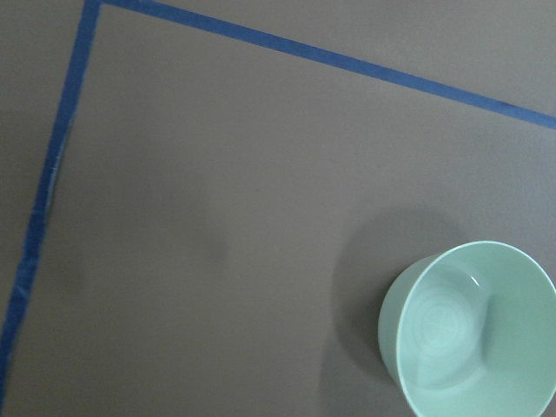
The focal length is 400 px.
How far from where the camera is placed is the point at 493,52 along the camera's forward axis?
306 mm

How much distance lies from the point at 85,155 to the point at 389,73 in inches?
8.14

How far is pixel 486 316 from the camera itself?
0.909 feet

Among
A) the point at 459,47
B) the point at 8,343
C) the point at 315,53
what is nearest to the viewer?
the point at 8,343

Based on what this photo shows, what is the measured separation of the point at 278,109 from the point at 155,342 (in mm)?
162

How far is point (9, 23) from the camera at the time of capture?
0.758 ft

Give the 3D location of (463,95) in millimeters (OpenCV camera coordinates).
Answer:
(136, -85, 297)

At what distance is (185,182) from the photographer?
0.247m

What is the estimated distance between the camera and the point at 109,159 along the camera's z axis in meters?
0.238

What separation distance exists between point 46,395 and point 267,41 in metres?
0.248

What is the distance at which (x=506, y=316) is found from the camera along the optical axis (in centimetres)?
27.0

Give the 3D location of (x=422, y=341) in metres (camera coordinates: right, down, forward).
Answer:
(0.096, 0.087, 0.270)

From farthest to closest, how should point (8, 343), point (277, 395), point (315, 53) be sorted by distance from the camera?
point (315, 53), point (277, 395), point (8, 343)

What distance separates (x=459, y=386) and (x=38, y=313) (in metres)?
0.264

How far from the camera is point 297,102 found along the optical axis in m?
0.267

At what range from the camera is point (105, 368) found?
0.228m

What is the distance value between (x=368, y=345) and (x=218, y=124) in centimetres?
17.3

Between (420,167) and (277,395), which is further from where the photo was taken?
(420,167)

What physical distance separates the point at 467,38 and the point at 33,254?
32.7 centimetres

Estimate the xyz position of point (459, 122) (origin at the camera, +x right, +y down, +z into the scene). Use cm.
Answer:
(13.2, -6.4, 29.6)

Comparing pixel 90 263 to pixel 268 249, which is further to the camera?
pixel 268 249

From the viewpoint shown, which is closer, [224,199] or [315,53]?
[224,199]

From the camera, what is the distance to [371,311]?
0.268m
